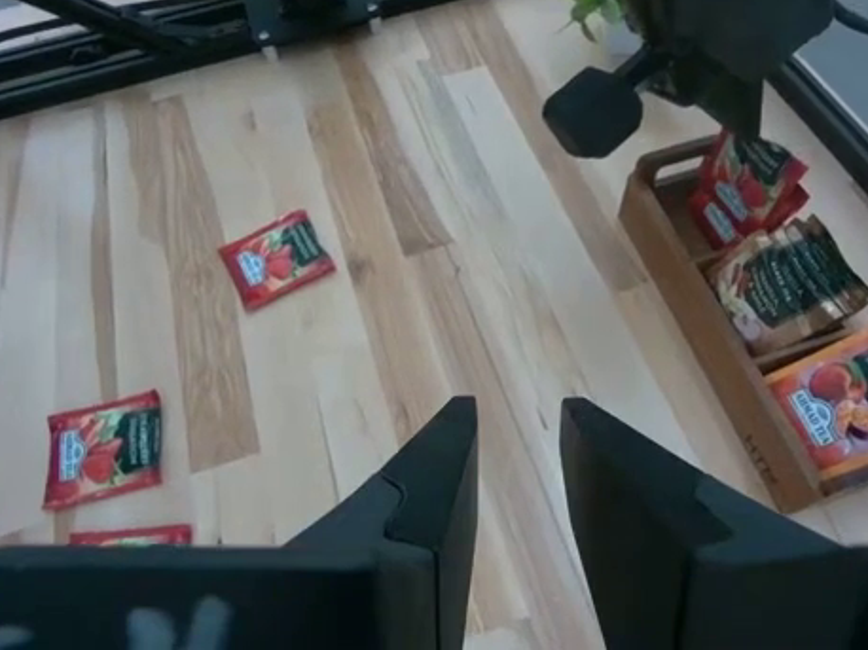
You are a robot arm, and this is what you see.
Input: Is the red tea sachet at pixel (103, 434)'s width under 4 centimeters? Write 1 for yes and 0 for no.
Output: 0
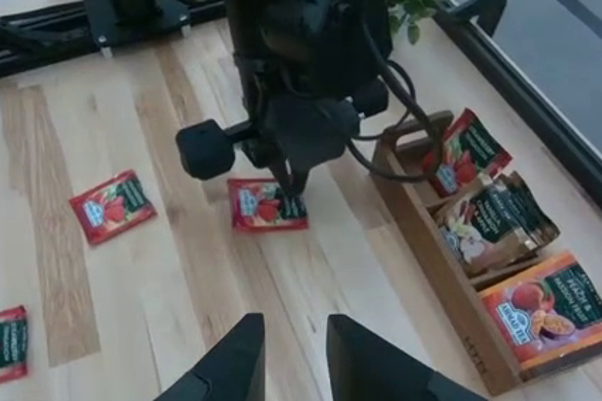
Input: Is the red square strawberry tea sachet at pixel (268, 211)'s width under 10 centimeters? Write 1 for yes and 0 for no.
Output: 1
